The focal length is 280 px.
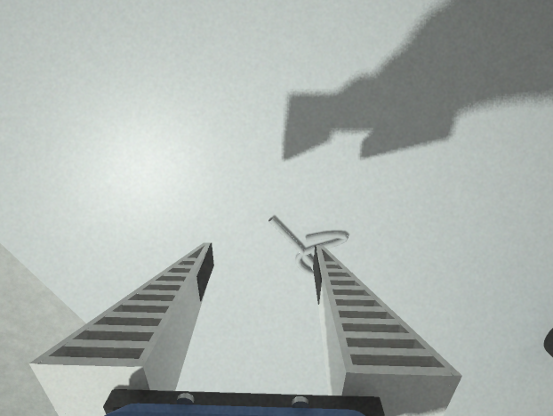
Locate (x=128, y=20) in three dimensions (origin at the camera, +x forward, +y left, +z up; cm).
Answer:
(20.3, 10.7, 13.6)

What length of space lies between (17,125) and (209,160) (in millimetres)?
156

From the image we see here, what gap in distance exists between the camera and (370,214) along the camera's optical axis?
0.928 feet

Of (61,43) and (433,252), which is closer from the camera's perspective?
(61,43)

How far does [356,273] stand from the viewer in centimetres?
31.6

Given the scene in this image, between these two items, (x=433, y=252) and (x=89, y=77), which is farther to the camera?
(x=433, y=252)

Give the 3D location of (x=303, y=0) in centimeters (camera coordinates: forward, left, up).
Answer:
(20.2, -2.0, 15.1)

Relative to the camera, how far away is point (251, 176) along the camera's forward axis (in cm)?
26.0

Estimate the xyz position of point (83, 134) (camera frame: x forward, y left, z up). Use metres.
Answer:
(0.237, 0.162, 0.062)

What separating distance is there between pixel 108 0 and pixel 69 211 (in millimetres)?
182

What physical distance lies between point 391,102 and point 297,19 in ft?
0.332

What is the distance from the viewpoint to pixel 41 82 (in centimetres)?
21.8

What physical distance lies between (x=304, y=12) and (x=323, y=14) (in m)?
0.014

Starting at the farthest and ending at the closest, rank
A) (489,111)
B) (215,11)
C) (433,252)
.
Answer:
1. (433,252)
2. (489,111)
3. (215,11)

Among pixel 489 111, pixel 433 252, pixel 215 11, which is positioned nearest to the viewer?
pixel 215 11

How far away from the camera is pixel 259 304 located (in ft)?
1.082

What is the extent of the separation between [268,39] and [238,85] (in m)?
0.041

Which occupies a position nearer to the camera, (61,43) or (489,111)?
(61,43)

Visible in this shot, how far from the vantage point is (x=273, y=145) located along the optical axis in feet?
0.813

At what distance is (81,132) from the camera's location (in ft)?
0.774

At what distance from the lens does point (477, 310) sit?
351 millimetres

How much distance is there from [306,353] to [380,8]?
38.0 cm

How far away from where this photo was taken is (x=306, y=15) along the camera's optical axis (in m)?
0.206
